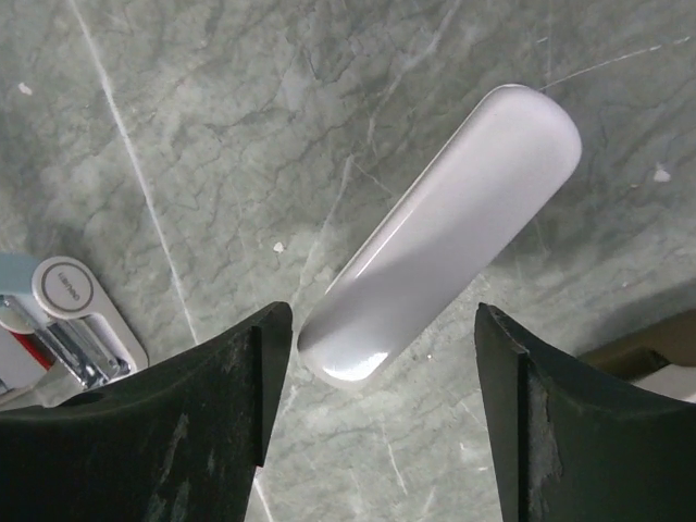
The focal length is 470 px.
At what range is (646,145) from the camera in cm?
13.5

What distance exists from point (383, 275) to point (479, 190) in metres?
0.04

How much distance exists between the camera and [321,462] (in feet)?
0.75

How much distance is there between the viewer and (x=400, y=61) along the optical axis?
0.479 feet

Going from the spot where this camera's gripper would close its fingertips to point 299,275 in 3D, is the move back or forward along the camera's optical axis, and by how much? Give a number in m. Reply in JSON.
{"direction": "forward", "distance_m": 0.039}

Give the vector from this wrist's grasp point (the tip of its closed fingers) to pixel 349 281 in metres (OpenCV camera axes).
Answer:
(-0.011, -0.012, -0.012)

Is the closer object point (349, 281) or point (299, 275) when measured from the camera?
point (349, 281)

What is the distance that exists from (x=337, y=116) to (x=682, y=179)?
11.2 centimetres

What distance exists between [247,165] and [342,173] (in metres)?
0.04

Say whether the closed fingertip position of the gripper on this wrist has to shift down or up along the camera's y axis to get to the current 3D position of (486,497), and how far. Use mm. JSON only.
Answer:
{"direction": "down", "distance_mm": 90}

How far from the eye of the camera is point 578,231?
15.1cm

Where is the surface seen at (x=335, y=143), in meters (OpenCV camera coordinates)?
(-0.004, -0.040, 0.162)

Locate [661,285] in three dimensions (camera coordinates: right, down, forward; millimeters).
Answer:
(108, 8, 150)

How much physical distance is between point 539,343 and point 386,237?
0.160 ft

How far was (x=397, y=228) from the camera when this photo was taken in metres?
0.13

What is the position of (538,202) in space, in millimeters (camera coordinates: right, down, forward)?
(48, -15, 115)

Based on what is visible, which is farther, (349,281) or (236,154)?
(236,154)

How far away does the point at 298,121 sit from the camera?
163 mm

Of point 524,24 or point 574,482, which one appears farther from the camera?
point 524,24

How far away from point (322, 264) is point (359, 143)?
0.05 m

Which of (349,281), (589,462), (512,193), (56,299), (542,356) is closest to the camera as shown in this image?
(589,462)

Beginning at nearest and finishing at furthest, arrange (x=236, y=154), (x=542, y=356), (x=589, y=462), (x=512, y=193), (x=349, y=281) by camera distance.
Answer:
1. (x=589, y=462)
2. (x=542, y=356)
3. (x=512, y=193)
4. (x=349, y=281)
5. (x=236, y=154)

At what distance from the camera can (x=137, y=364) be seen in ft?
0.73

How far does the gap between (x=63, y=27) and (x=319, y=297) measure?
0.13m

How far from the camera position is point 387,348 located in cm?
13.9

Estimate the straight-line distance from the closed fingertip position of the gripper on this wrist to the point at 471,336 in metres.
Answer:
0.05

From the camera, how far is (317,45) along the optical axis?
151 millimetres
